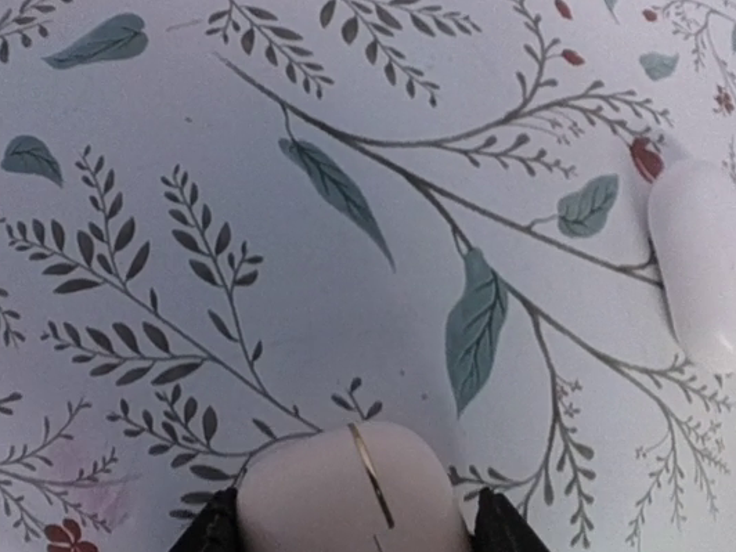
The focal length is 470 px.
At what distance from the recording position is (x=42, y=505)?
0.281ft

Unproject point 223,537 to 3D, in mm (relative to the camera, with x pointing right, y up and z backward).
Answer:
(-27, -49, -77)

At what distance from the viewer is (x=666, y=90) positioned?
14.7cm

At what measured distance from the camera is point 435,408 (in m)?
0.108

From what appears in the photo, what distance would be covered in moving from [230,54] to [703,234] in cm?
14.1

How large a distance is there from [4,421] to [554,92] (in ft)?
0.591

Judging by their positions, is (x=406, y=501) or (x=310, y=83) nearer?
(x=406, y=501)

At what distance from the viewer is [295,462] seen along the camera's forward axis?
0.082m

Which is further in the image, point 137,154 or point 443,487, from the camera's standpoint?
point 137,154

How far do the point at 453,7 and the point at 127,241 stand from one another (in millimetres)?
118

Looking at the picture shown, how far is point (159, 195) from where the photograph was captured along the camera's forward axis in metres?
0.105

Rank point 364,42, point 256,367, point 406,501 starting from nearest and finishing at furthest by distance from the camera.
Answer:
point 406,501 → point 256,367 → point 364,42

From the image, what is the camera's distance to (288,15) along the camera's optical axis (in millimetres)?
121

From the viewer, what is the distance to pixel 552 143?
5.09 inches

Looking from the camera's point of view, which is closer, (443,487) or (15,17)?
(443,487)

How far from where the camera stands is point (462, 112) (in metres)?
0.125

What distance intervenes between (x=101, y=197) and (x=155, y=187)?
0.047 ft

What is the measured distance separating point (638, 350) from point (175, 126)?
0.467 ft

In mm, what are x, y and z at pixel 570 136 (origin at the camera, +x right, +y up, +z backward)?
(62, 43, -131)

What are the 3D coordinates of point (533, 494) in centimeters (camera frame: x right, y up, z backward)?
(4.3, -5.7, -10.9)

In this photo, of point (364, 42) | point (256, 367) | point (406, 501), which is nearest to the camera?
point (406, 501)

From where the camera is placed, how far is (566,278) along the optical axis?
12.2 cm

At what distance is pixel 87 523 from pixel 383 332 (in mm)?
86
